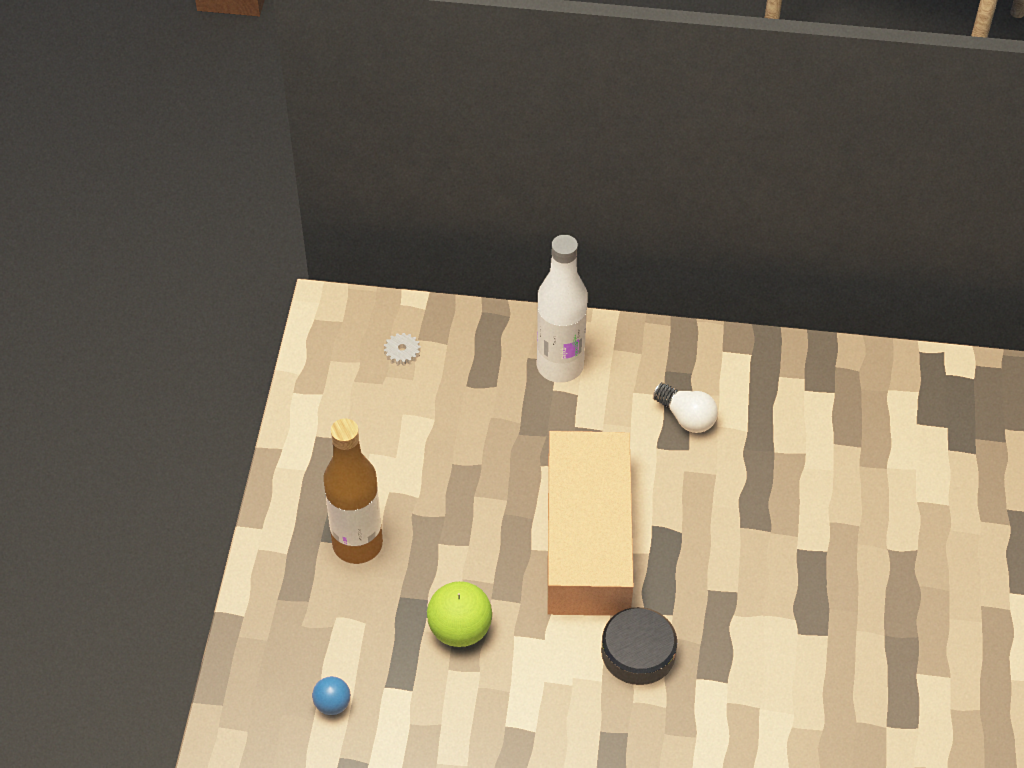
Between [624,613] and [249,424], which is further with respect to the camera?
[249,424]

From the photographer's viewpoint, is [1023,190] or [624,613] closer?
[624,613]

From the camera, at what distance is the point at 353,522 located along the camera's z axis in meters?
2.219

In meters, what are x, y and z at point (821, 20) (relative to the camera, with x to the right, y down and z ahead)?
(0.607, -0.713, 3.823)

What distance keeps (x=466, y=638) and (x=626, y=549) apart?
0.210 meters

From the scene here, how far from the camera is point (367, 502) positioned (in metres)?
2.200

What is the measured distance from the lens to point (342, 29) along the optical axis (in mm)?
2303

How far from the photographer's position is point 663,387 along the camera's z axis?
2.404m

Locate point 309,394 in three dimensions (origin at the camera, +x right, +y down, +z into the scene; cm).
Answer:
(-25.3, 1.3, 243.9)

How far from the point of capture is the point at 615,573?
2.207 m

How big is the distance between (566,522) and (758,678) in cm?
28.0

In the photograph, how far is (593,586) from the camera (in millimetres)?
2198

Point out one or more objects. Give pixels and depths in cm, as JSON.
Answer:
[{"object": "can", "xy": [639, 646], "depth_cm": 218.8}, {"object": "bulb", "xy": [688, 407], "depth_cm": 237.1}]

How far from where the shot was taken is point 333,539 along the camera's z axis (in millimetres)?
2275

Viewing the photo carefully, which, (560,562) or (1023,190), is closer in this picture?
(560,562)

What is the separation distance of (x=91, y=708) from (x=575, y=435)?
1025 mm

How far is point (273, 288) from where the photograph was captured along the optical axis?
3.415m

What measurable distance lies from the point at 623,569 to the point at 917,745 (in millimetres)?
377
